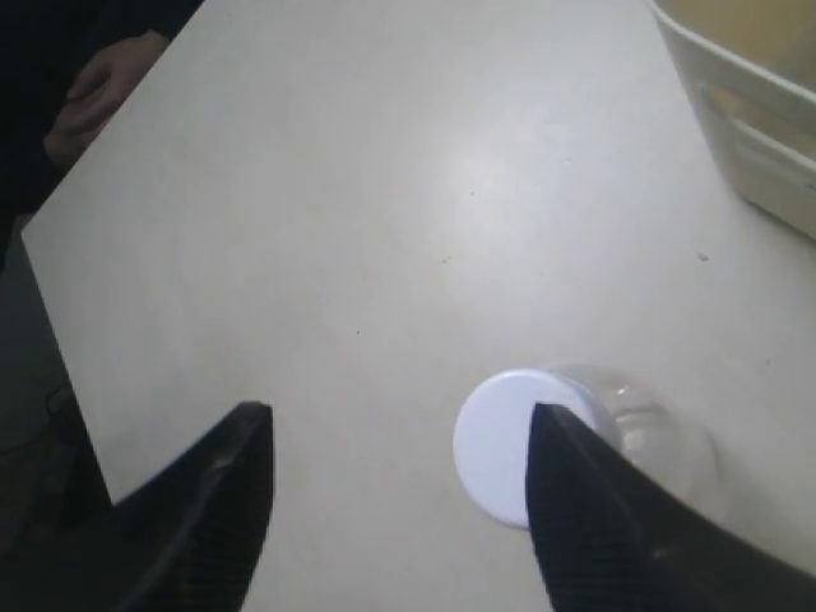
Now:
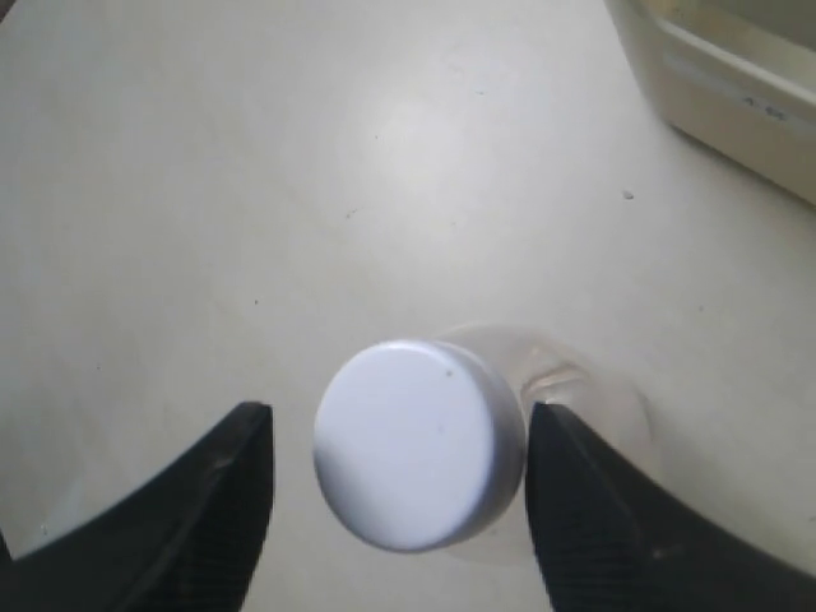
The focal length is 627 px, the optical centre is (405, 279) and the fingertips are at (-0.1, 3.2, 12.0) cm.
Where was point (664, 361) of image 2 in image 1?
[732, 407]
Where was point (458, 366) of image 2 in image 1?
[573, 392]
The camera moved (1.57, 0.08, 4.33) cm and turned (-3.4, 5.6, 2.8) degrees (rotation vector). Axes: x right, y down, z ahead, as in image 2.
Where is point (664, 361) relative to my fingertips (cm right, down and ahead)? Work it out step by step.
In image 1: (732, 407)
Lens distortion: small, but the shift is too small to rely on once the turn is undone
Depth by eye ≈ 24.0 cm
Right of the camera = (x − centre x) × depth / focal length = (664 − 405) × 24.0 / 627 = 9.9 cm
Down from the camera = (y − centre y) × depth / focal length = (361 − 279) × 24.0 / 627 = 3.1 cm
Offset = (right, down, depth) − fingertips = (9.9, 3.1, 24.0) − (-0.1, 3.2, 12.0) = (10.0, -0.1, 12.0) cm
Between the fingers? no
